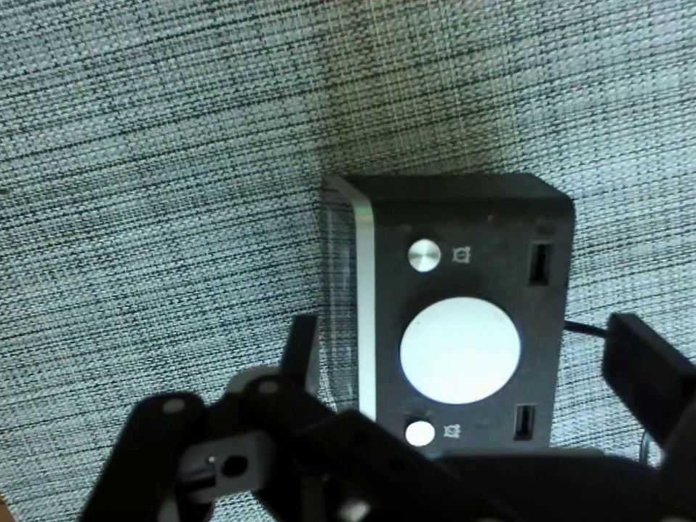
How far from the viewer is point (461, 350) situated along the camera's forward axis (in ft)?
0.58

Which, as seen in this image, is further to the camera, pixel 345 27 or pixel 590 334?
pixel 590 334

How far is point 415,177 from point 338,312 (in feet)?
0.20

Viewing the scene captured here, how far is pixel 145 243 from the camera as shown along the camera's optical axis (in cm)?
23.6

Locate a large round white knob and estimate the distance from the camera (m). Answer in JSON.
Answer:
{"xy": [461, 350], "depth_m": 0.176}

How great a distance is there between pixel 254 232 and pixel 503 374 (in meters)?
0.12

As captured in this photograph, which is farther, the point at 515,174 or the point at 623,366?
the point at 515,174

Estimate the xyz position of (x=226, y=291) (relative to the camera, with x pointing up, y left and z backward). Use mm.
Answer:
(-14, 55, -244)

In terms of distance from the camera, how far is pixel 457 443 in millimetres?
192

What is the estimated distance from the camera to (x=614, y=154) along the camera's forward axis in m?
0.22

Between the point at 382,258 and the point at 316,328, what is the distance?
0.04 metres

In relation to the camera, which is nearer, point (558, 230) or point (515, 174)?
point (558, 230)

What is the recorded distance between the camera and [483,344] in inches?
6.88

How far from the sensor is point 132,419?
0.340 feet

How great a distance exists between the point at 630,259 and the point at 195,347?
204mm

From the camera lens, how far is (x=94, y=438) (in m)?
0.27

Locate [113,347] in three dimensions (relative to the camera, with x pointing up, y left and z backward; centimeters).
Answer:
(-4.1, 11.0, -25.4)

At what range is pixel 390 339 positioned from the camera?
178 mm
